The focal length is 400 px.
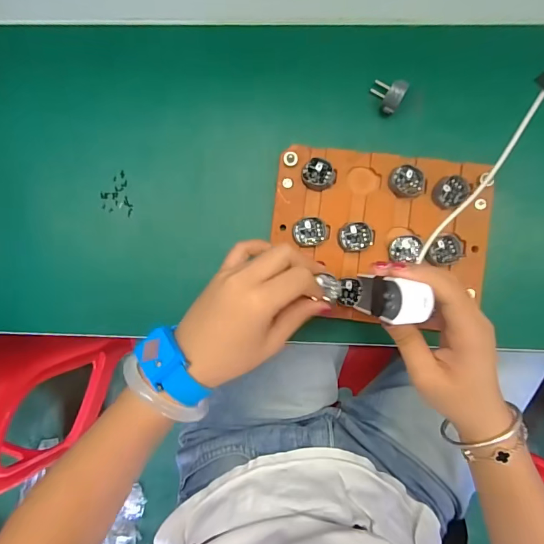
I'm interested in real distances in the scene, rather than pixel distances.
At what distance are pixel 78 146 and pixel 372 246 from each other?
11.83 inches

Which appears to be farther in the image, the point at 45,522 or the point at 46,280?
the point at 46,280

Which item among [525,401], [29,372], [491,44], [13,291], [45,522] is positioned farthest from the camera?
[29,372]

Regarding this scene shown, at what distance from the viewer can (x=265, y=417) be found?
1.512ft

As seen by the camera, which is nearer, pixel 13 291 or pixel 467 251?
pixel 467 251

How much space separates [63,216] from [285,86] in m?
0.251

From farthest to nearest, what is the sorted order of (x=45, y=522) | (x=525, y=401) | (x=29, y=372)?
1. (x=29, y=372)
2. (x=525, y=401)
3. (x=45, y=522)

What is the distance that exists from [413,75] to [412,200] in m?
0.111

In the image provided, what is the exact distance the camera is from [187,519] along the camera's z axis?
0.400 metres

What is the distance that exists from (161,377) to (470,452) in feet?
0.758

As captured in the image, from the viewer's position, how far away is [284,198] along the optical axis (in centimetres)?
36.2

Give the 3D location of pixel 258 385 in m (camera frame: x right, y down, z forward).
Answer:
(-0.016, 0.129, 0.457)

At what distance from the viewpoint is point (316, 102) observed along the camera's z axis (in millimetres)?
384

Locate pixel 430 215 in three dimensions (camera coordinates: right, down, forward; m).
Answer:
(0.139, -0.050, 0.355)

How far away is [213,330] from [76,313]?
20.8 centimetres

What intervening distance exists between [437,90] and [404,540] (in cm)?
41.6

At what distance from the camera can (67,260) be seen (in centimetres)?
40.2

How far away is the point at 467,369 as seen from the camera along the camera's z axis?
10.27 inches

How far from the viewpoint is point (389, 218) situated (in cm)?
35.9

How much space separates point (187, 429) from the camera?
0.493 metres

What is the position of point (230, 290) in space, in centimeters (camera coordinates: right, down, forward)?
(-2.7, 1.2, 26.4)

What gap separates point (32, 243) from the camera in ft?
1.340

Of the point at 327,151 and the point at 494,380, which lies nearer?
the point at 494,380
